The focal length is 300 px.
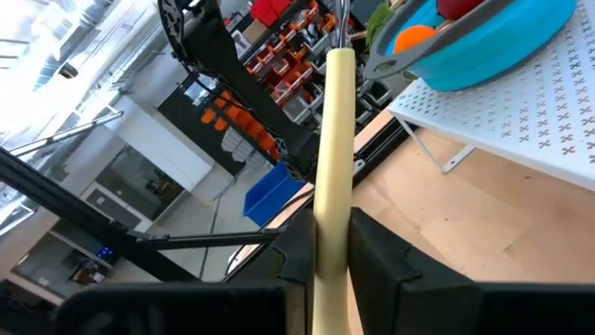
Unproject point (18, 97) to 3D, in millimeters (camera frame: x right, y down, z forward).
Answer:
(-3205, -823, 3384)

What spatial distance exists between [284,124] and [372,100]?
5.886ft

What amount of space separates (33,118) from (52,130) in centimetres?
29.3

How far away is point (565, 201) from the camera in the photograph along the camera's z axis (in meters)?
0.296

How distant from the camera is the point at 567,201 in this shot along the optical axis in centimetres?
29.6

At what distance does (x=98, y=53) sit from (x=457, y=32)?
15.317ft

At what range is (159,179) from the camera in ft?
15.932

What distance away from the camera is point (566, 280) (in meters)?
0.254

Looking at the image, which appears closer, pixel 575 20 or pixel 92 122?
pixel 575 20

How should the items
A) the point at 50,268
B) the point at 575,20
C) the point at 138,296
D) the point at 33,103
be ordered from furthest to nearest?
the point at 50,268, the point at 33,103, the point at 575,20, the point at 138,296

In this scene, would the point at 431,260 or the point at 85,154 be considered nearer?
the point at 431,260

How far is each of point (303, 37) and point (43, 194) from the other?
5.898 feet

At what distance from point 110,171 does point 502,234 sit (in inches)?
212.80

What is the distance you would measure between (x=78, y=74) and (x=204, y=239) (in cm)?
437.7

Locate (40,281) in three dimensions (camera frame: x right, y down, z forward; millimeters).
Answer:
(-3824, 1656, 4383)

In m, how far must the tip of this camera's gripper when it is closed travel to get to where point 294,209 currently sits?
0.608

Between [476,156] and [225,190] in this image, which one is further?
[225,190]

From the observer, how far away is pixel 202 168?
192.74 inches

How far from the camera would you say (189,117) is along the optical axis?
4.169 metres

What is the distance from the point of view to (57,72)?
3.591m

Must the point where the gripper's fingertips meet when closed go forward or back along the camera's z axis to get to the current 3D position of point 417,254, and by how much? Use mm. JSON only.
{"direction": "back", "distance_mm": 40}

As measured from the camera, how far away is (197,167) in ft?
16.004

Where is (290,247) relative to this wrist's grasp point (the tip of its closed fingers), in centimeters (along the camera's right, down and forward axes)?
(-1.3, 0.1, -3.5)

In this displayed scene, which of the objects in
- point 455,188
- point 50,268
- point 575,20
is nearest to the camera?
point 575,20

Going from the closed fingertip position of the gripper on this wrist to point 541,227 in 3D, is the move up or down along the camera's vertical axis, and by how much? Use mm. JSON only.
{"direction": "down", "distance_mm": 40}

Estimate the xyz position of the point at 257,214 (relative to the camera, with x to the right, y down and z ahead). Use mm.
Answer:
(-324, 349, 2324)

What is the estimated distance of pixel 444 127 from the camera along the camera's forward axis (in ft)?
0.948
